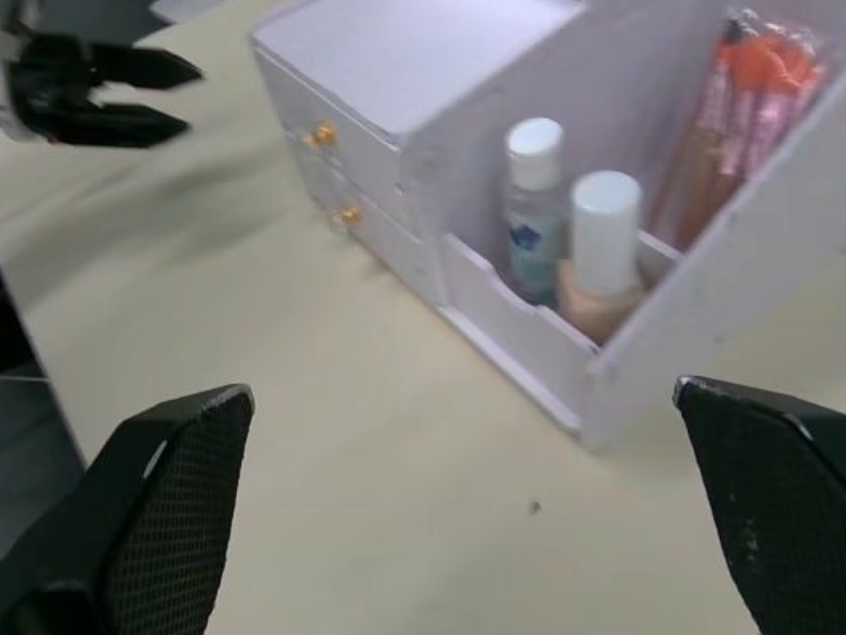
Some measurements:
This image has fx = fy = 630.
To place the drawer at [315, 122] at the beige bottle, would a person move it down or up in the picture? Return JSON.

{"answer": "down"}

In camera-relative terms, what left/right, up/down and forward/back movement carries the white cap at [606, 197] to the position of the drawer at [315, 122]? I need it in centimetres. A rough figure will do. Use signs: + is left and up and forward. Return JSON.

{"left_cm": 12, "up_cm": 7, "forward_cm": 12}

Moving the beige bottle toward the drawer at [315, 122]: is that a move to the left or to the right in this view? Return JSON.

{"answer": "left"}

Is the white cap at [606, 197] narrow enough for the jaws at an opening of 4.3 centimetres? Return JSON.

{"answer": true}

